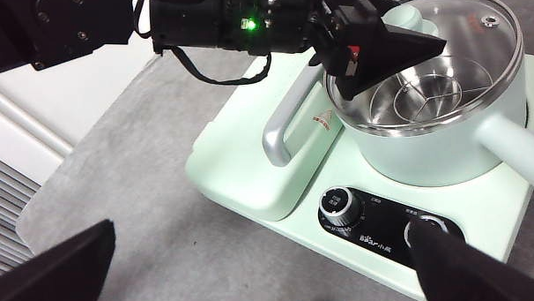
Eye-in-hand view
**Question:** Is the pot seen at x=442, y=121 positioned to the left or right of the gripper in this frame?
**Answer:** right

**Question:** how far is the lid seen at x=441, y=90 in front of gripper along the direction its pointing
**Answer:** about 23.7cm

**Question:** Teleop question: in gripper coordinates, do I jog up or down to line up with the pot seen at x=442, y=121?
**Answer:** down

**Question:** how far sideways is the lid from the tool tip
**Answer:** right: 15.8cm

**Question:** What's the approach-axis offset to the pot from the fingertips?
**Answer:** about 17.0cm

